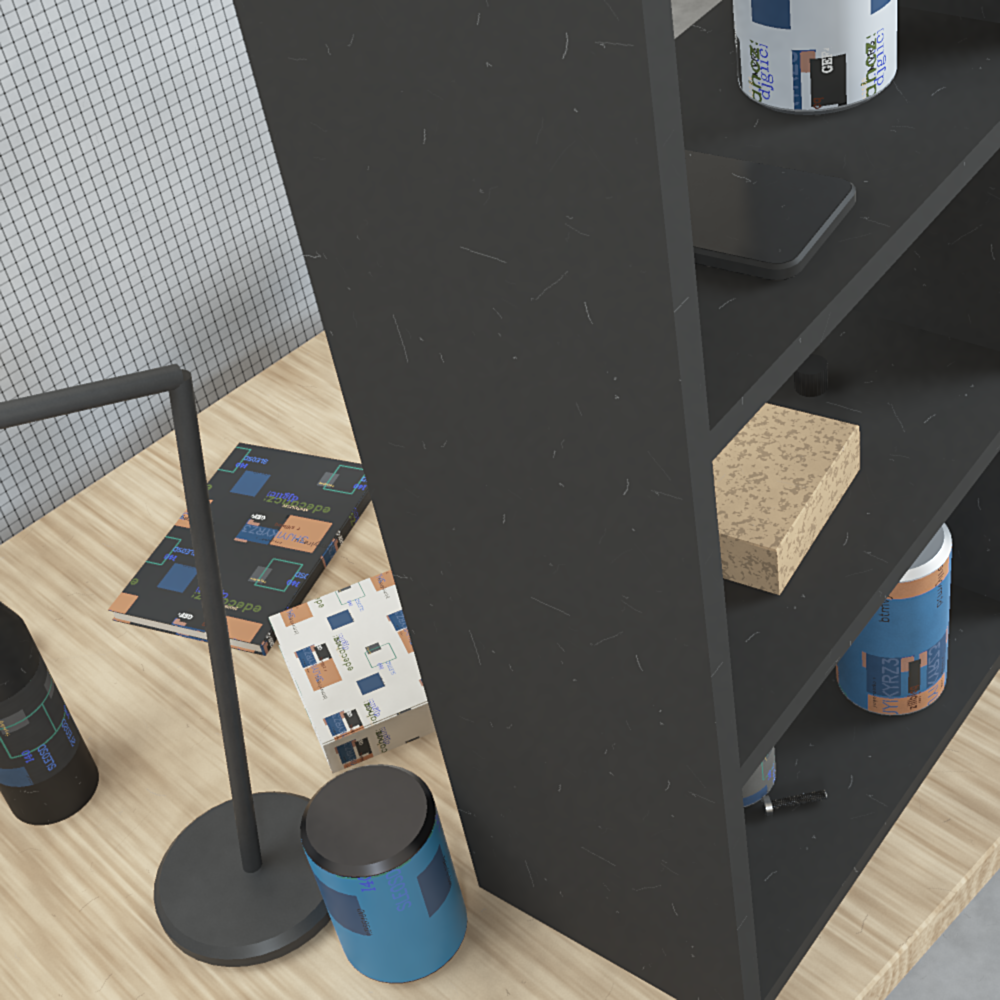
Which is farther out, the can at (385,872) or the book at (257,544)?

the book

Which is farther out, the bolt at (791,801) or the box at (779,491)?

the bolt

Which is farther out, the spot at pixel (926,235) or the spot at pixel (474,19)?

the spot at pixel (926,235)

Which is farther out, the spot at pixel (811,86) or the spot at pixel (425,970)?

the spot at pixel (425,970)

